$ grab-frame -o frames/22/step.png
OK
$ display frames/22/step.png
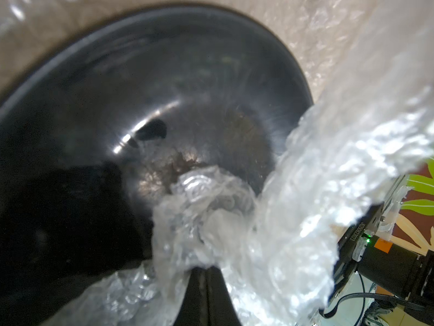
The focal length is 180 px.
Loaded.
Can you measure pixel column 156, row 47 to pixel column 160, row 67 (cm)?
~0.6 cm
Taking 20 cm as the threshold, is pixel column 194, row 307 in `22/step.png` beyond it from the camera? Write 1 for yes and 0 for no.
0
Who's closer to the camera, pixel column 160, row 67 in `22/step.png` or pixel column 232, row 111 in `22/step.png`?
pixel column 160, row 67 in `22/step.png`
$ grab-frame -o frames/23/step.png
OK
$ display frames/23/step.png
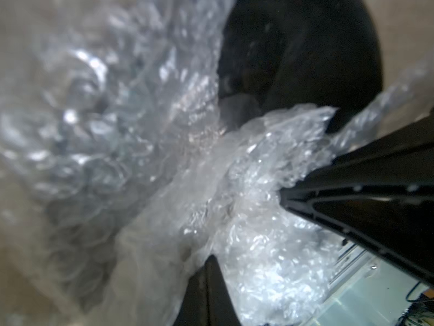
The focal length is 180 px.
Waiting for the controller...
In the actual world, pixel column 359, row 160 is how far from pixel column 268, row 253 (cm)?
~6.4 cm
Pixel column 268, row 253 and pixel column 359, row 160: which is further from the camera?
pixel column 268, row 253
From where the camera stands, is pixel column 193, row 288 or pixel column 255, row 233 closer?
pixel column 193, row 288
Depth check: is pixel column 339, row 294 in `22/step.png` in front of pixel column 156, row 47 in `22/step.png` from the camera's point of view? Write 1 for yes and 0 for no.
0
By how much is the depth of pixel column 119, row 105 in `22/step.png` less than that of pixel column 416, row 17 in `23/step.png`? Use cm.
5.8 cm
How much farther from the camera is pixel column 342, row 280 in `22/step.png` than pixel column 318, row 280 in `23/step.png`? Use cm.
17.2 cm
